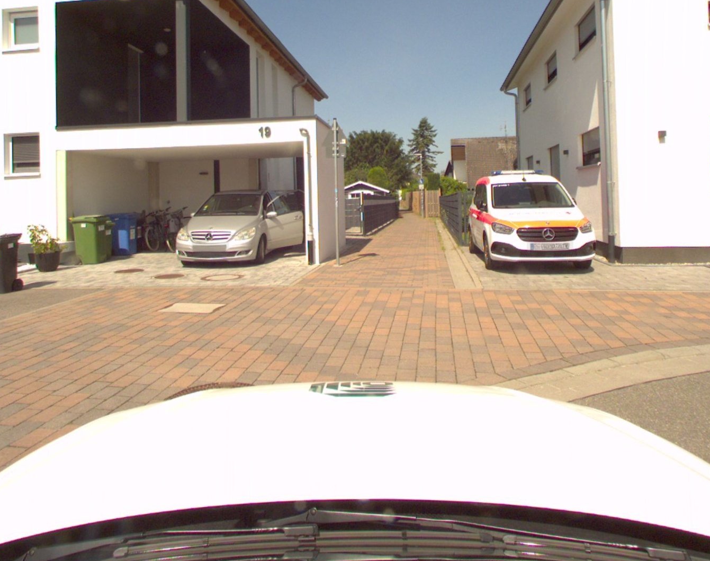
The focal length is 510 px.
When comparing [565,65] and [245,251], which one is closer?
[245,251]

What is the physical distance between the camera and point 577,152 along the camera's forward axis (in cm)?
1209

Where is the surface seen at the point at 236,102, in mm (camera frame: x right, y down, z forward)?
(-3568, -5227, 14635)

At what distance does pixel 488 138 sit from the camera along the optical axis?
58.7 meters

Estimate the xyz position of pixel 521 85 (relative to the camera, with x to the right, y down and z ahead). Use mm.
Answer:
(6504, -7530, 19264)

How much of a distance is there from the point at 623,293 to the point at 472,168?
50727 millimetres

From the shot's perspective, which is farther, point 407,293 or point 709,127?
point 709,127

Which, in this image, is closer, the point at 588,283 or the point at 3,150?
the point at 588,283

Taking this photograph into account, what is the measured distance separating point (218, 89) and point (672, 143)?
1173 centimetres

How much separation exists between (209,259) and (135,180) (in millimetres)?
5953

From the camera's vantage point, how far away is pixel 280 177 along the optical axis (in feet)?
59.3

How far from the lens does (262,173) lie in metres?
16.5

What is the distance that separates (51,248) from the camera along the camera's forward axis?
1047 centimetres

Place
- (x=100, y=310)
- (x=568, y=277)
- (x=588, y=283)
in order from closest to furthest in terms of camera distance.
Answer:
(x=100, y=310) < (x=588, y=283) < (x=568, y=277)

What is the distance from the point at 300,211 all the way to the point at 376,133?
3599 cm

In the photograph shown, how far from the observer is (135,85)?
14435 millimetres

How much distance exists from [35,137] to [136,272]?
4.64 m

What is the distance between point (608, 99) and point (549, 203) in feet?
7.89

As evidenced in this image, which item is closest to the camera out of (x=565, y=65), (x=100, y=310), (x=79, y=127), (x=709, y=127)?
(x=100, y=310)

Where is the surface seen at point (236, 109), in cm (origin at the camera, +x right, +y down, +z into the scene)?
(-356, -502, 1466)

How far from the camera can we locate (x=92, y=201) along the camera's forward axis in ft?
41.3

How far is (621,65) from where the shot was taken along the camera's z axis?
30.0 ft

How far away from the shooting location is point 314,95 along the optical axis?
22682mm
